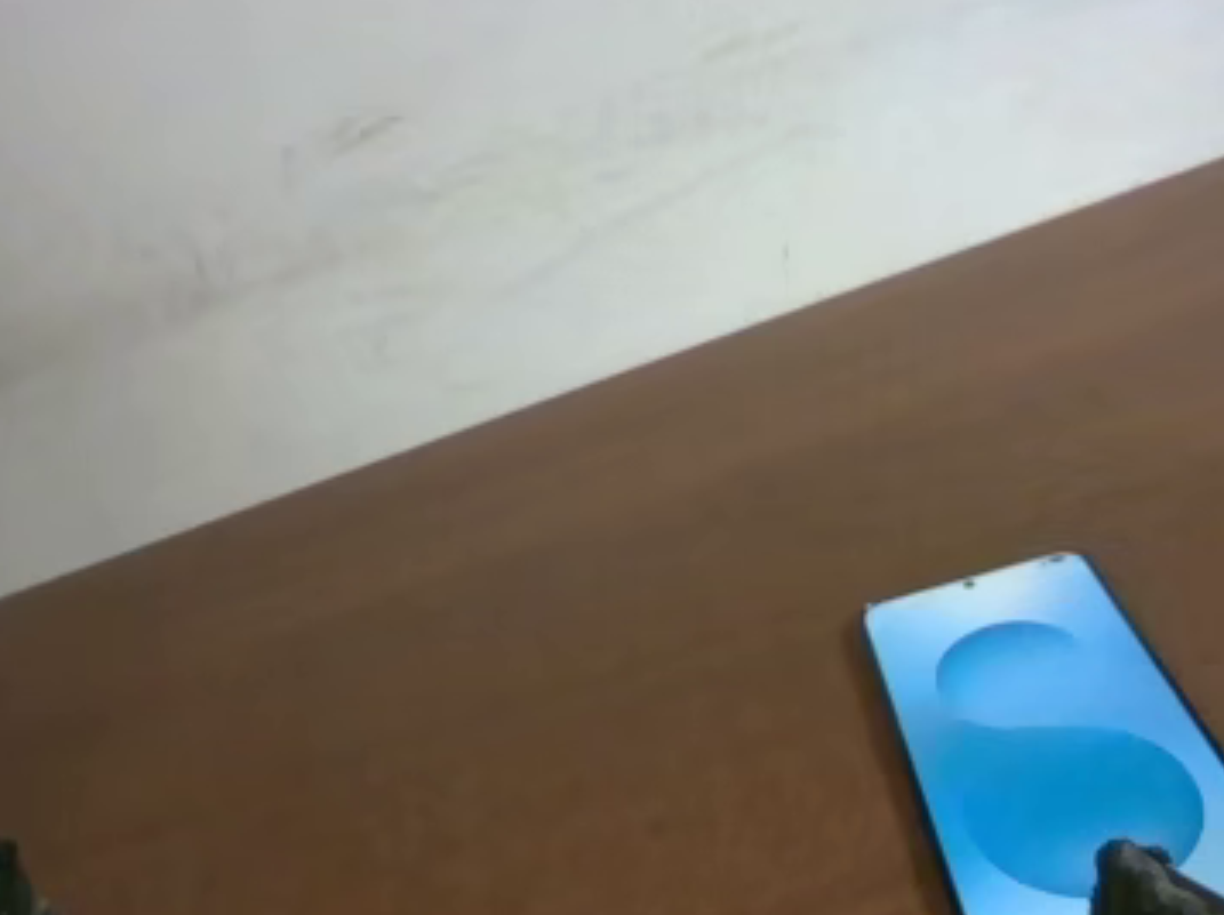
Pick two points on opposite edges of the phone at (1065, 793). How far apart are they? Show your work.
Real size ≈ 7.4 cm
Opposite edges: (935, 835), (1216, 745)
Apparent size = √((1216 − 935)² + (835 − 745)²) = 295 px
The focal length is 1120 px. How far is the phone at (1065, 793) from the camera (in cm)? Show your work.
Depth = focal length × real size / apparent size = 1120 × 7.4 / 295 = 28.1 cm
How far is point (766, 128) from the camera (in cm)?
57.4
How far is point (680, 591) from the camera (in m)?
0.434
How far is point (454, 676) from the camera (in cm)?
43.7
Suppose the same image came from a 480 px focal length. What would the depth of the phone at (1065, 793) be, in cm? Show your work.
Depth = focal length × real size / apparent size = 480 × 7.4 / 295 = 12.0 cm
